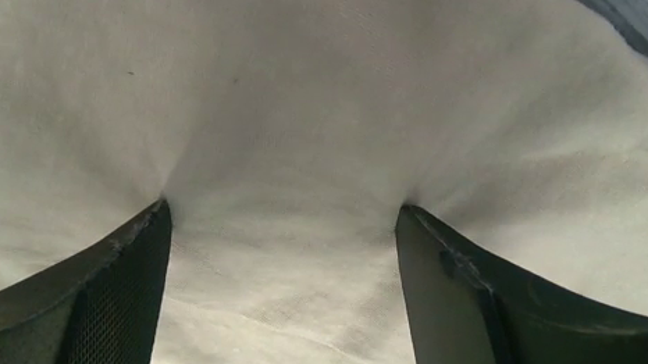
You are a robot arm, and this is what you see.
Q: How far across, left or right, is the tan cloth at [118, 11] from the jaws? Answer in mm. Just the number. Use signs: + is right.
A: -37
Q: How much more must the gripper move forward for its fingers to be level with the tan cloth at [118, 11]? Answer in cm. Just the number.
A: 2.0
